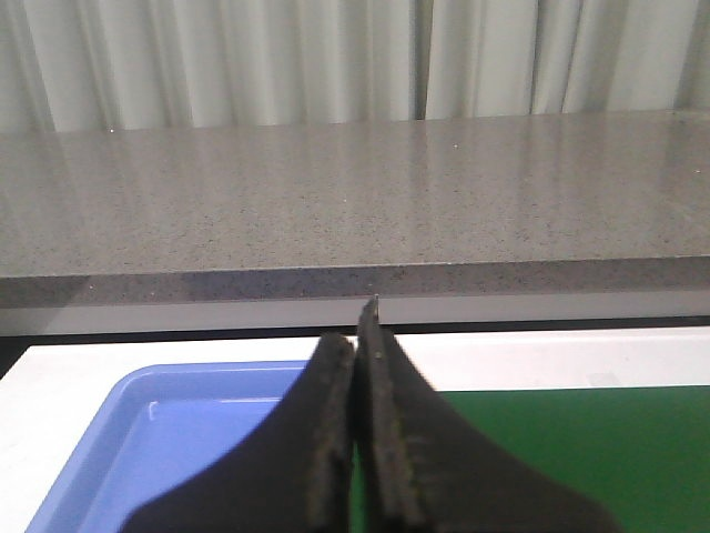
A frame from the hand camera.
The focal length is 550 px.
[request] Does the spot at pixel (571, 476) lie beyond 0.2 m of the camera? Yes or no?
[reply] Yes
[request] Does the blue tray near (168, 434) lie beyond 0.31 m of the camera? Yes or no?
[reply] Yes
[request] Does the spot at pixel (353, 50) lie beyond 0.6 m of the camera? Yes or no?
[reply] Yes
